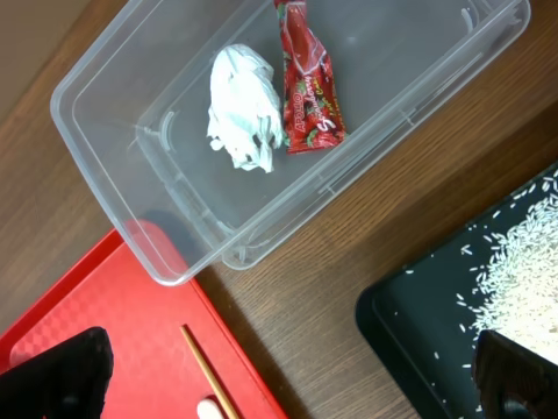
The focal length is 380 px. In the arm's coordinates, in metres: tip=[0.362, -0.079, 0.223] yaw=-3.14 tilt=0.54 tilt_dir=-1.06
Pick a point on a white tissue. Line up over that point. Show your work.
White tissue: at (244, 100)
Spot straight below the gripper: (370, 258)
Offset right in the image: about -0.102 m
Offset up in the image: about 0.132 m
Image right, in the arm's axes = (cos(yaw), sin(yaw)) = (cos(-3.14), sin(-3.14)) = (-1.000, -0.002)
Image up, in the arm's axes = (-sin(yaw), cos(yaw)) = (0.002, -1.000)
Move = offset right * image right + offset up * image up = -0.102 * (-1.000, -0.002) + 0.132 * (0.002, -1.000) = (0.102, -0.132) m
New position = tip + move = (0.362, -0.079) + (0.102, -0.132) = (0.464, -0.211) m
Length of the move = sqrt(0.102^2 + (-0.132)^2) = 0.167 m
Lined up to begin with (within 0.02 m)? 0.167 >= 0.02, so no
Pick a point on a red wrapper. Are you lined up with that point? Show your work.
Red wrapper: at (314, 123)
Spot straight below the gripper: (370, 258)
Offset right in the image: about -0.044 m
Offset up in the image: about 0.111 m
Image right, in the arm's axes = (cos(yaw), sin(yaw)) = (cos(-3.14), sin(-3.14)) = (-1.000, -0.002)
Image up, in the arm's axes = (-sin(yaw), cos(yaw)) = (0.002, -1.000)
Move = offset right * image right + offset up * image up = -0.044 * (-1.000, -0.002) + 0.111 * (0.002, -1.000) = (0.044, -0.111) m
New position = tip + move = (0.362, -0.079) + (0.044, -0.111) = (0.406, -0.190) m
Length of the move = sqrt(0.044^2 + (-0.111)^2) = 0.119 m
Lined up (within 0.02 m)? 0.119 >= 0.02, so no
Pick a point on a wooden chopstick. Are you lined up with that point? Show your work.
Wooden chopstick: at (216, 385)
Spot straight below the gripper: (370, 258)
Offset right in the image: about -0.141 m
Offset up in the image: about -0.124 m
Image right, in the arm's axes = (cos(yaw), sin(yaw)) = (cos(-3.14), sin(-3.14)) = (-1.000, -0.002)
Image up, in the arm's axes = (-sin(yaw), cos(yaw)) = (0.002, -1.000)
Move = offset right * image right + offset up * image up = -0.141 * (-1.000, -0.002) + (-0.124) * (0.002, -1.000) = (0.141, 0.124) m
New position = tip + move = (0.362, -0.079) + (0.141, 0.124) = (0.503, 0.045) m
Length of the move = sqrt(0.141^2 + 0.124^2) = 0.188 m
Lined up (within 0.02 m)? 0.188 >= 0.02, so no
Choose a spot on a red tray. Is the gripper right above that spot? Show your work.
Red tray: at (105, 296)
Spot straight below the gripper: (370, 258)
Offset right in the image: about -0.274 m
Offset up in the image: about -0.050 m
Image right, in the arm's axes = (cos(yaw), sin(yaw)) = (cos(-3.14), sin(-3.14)) = (-1.000, -0.002)
Image up, in the arm's axes = (-sin(yaw), cos(yaw)) = (0.002, -1.000)
Move = offset right * image right + offset up * image up = -0.274 * (-1.000, -0.002) + (-0.050) * (0.002, -1.000) = (0.274, 0.051) m
New position = tip + move = (0.362, -0.079) + (0.274, 0.051) = (0.636, -0.028) m
Length of the move = sqrt(0.274^2 + 0.051^2) = 0.279 m
Lined up (within 0.02 m)? 0.279 >= 0.02, so no
